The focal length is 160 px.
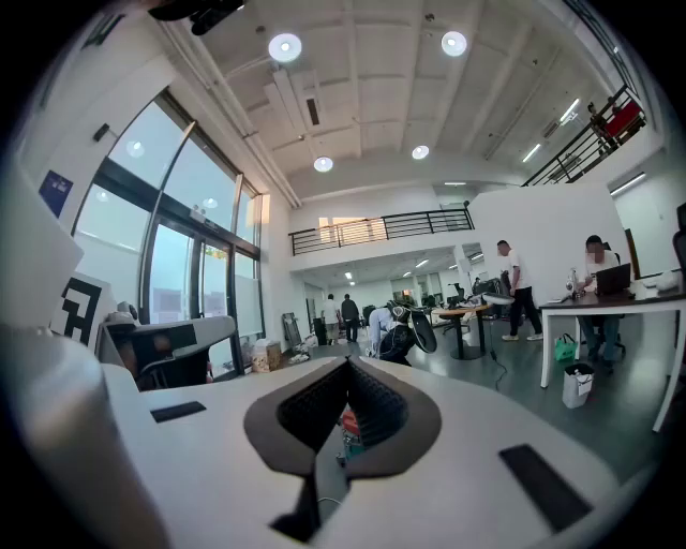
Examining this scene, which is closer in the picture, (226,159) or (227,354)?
(227,354)

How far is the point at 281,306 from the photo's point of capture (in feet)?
12.762

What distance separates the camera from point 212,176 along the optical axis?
7.895ft

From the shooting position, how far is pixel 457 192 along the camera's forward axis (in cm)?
483.2

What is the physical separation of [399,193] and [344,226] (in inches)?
84.11

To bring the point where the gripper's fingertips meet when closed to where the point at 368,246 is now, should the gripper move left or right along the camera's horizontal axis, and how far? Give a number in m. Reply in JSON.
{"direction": "right", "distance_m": 0.553}

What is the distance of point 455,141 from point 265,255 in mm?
6924

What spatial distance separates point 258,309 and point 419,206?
542.8 centimetres

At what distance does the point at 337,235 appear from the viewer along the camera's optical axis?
15.732 ft

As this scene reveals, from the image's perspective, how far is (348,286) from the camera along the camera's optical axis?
21.483ft

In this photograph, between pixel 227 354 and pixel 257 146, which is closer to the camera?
pixel 227 354

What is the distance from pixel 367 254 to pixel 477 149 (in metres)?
5.739

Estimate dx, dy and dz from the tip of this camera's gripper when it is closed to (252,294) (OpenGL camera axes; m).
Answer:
(-2.123, -0.322, -3.186)

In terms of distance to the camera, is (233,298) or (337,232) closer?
(233,298)

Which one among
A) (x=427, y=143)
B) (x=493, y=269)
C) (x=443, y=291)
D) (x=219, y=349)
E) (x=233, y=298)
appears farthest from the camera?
(x=443, y=291)

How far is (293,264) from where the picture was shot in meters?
4.531

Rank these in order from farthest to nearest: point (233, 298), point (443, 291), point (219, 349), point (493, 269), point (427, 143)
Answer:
point (443, 291) > point (427, 143) > point (493, 269) > point (233, 298) > point (219, 349)

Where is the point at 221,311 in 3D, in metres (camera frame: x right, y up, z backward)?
(-2.214, -0.593, -2.383)

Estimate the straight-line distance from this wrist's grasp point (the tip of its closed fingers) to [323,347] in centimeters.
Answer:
444.5

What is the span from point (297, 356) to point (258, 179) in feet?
14.482

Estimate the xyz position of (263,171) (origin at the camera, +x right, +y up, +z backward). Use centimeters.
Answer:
(-220.9, 275.3, -348.9)

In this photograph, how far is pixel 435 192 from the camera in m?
4.880

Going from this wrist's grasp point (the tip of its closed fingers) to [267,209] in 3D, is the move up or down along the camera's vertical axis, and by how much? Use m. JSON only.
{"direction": "up", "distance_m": 1.835}

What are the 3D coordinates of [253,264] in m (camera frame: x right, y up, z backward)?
(-2.221, 0.306, -3.483)

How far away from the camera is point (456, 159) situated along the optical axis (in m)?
4.448

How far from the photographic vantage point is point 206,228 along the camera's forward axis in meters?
2.136

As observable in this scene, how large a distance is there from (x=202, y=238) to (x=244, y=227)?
1.403 metres
